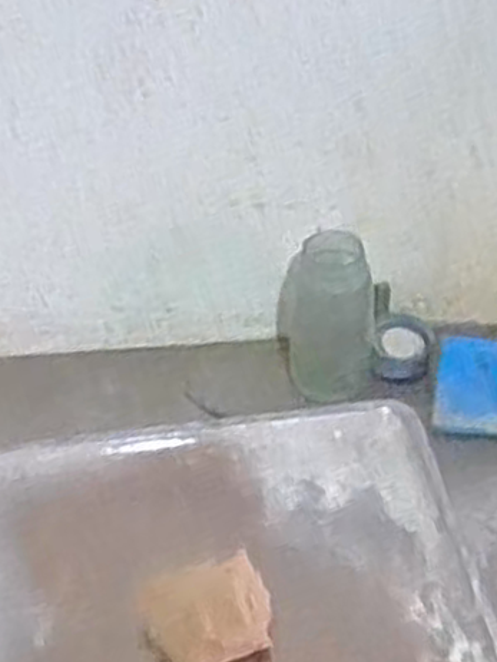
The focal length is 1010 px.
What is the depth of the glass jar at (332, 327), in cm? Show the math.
Opposite edges: (325, 230), (325, 404)
Real size ~ 14.0 cm
Apparent size = 404 - 230 = 174 px
Distance = focal length * real size / apparent size = 1010 * 14.0 / 174 = 81.3 cm
